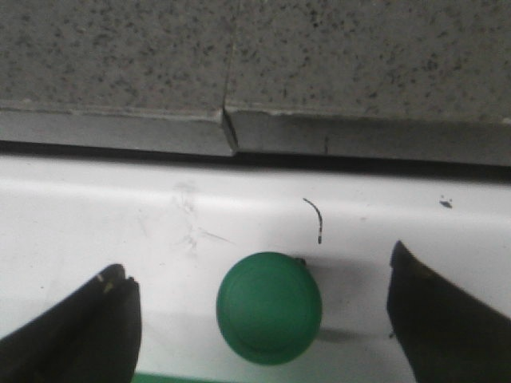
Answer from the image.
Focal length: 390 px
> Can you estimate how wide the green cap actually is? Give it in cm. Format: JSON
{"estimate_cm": 3.8}
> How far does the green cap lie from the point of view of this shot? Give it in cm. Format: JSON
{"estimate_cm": 14.2}
